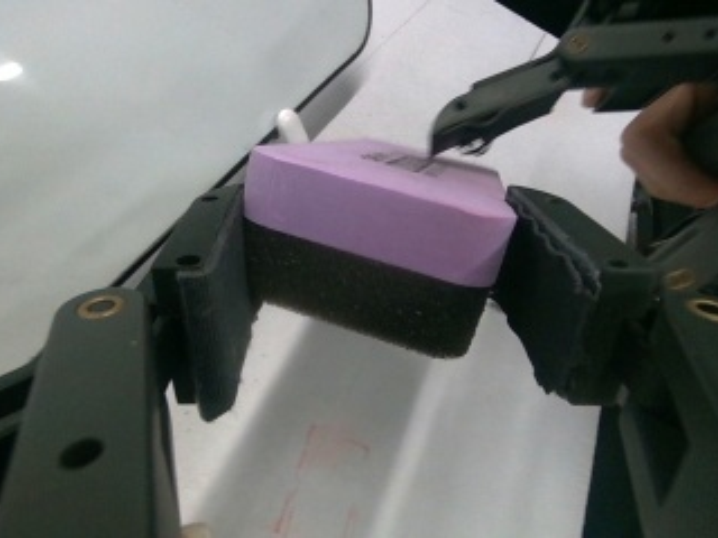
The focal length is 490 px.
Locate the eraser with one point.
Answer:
(375,211)

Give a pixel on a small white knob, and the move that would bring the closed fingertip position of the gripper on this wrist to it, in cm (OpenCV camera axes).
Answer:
[286, 119], offset (-3.3, -6.0, 10.3)

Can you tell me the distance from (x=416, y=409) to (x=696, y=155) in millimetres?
138

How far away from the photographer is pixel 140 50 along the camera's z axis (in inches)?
6.10

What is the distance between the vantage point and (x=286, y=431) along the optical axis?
177mm

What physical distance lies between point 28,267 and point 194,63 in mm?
91

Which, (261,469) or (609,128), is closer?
(261,469)

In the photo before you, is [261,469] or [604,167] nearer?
[261,469]

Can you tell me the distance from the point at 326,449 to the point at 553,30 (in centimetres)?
45.4

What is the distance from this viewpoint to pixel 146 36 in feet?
0.514

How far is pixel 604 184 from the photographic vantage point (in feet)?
1.101

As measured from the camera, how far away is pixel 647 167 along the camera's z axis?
0.179 meters

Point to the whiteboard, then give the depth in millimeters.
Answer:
(39,169), 132 millimeters

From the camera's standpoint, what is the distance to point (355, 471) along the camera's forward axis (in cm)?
17.8

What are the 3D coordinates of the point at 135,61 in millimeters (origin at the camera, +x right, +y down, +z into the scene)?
(-72, -67, 154)

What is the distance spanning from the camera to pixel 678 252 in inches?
5.53

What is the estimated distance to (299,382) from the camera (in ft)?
0.618

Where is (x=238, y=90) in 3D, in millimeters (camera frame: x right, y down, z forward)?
(-48, -72, 194)

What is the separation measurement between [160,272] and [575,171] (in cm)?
31.8

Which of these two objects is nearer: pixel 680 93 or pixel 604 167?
pixel 680 93
